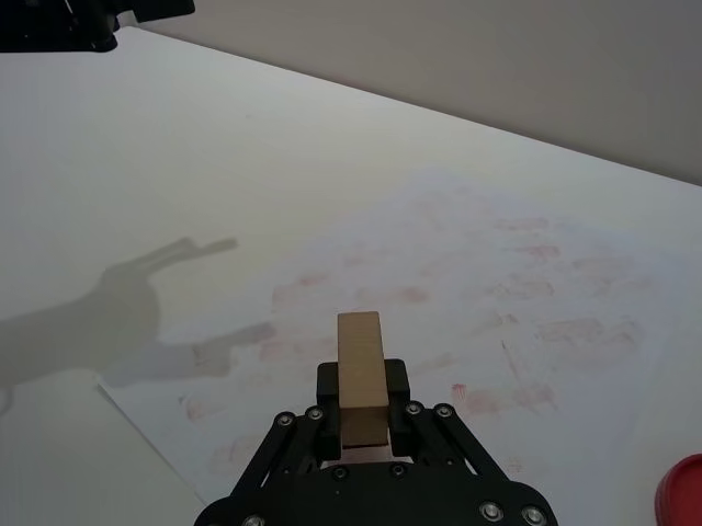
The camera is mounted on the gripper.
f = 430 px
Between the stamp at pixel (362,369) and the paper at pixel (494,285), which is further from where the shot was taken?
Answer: The paper lies farther out.
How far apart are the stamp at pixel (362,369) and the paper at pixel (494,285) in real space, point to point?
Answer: Estimated: 13.5 cm.
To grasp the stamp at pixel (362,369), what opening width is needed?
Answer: About 1.8 cm across.
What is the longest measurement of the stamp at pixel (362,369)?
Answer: Roughly 5.3 cm at its longest.
